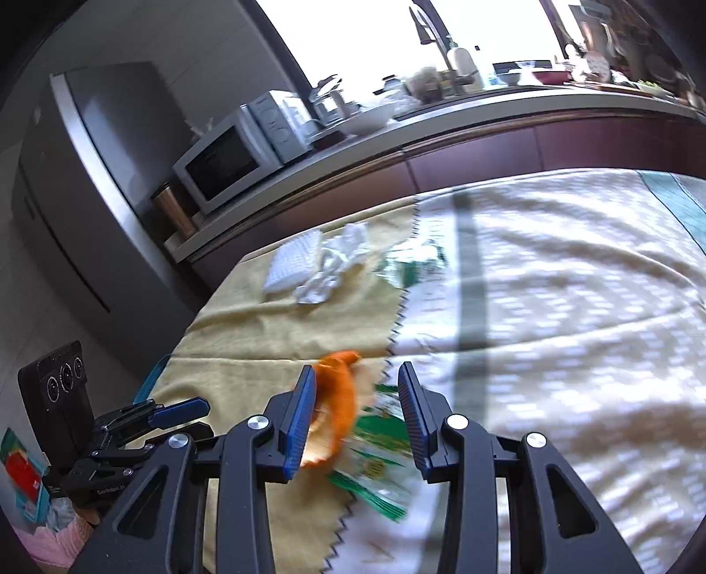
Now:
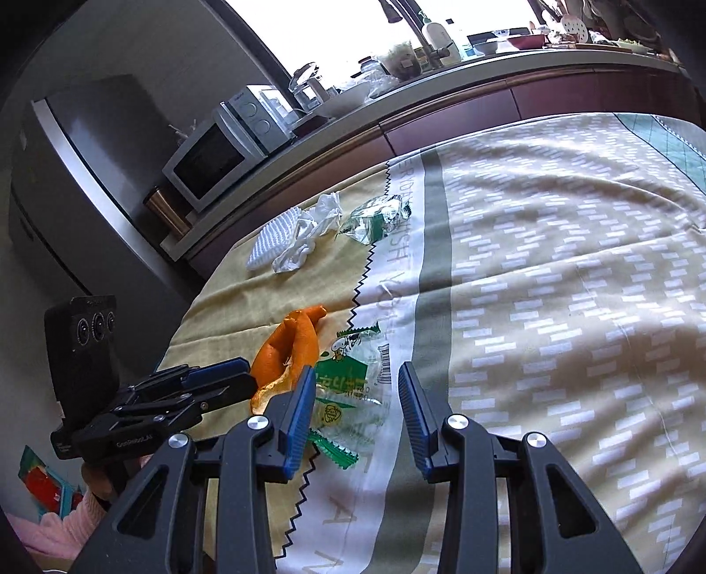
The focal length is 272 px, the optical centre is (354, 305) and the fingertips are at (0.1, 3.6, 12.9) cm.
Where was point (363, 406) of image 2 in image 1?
[408, 464]
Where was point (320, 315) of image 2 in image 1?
[352, 361]
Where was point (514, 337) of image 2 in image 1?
[542, 405]
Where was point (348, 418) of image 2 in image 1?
[392, 472]
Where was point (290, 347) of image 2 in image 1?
[322, 393]
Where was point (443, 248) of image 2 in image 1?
[479, 306]
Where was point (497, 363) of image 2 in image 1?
[528, 429]
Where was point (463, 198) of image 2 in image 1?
[496, 253]
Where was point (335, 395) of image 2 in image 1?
[379, 451]
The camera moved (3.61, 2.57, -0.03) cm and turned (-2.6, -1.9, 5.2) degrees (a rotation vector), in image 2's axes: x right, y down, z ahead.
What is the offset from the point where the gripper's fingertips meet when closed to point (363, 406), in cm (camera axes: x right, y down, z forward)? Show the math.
In image 1: (408, 464)
Lens distortion: too large to triangulate
Depth by eye ~ 13.2 cm
Right of the camera ~ 0.4 cm
Down from the camera ~ 5.2 cm
From the fingertips = (right, down, depth) - fingertips = (0.4, 5.2, 13.2) - (0.1, 3.6, 12.9) = (0.3, 1.6, 0.3) cm
Between the fingers? maybe
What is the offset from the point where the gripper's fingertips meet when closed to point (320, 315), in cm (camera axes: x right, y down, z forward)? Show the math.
In image 1: (352, 361)
Lens distortion: small
Without the rotation = (352, 361) rotated by (2.6, 1.9, -5.2) degrees = (365, 348)
Shift in x = 365 - 320 = 45 px
Pixels from centre = 365 - 354 = 11 px
Depth = (focal length * move right - pixels from centre * move ahead) / shift = (272 * 3.61 - 11 * (-0.03)) / 45 = (981.92 - (-0.33)) / 45 = 982.25 / 45 = 21.8 cm
Right of the camera = (x - centre x) * depth / focal length = (320 - 354) * 21.8 / 272 = -2.7 cm
Down from the camera = (y - centre y) * depth / focal length = (315 - 305) * 21.8 / 272 = 0.8 cm
From the fingertips = (right, down, depth) - fingertips = (-2.7, 0.8, 21.8) - (0.1, 3.6, 12.9) = (-2.8, -2.8, 8.9) cm
Between the fingers? no
